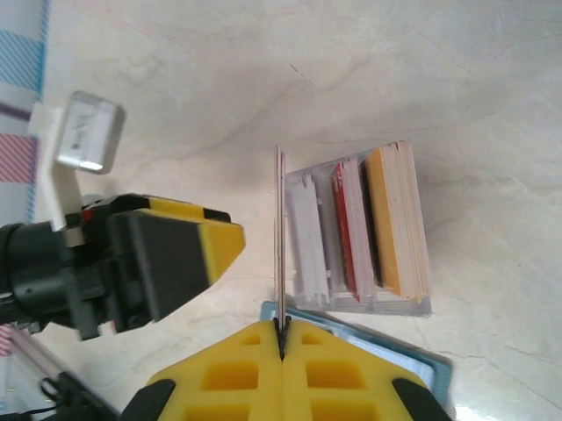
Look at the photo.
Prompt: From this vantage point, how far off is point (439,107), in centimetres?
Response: 24.7 centimetres from the camera.

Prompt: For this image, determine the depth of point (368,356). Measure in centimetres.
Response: It's about 7.0 centimetres away.

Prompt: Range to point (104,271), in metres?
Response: Roughly 0.177 metres from the viewpoint.

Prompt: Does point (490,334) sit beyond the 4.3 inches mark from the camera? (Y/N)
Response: Y.

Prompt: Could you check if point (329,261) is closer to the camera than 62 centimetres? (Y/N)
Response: Y.

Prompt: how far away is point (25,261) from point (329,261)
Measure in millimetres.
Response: Close to 187 millimetres.

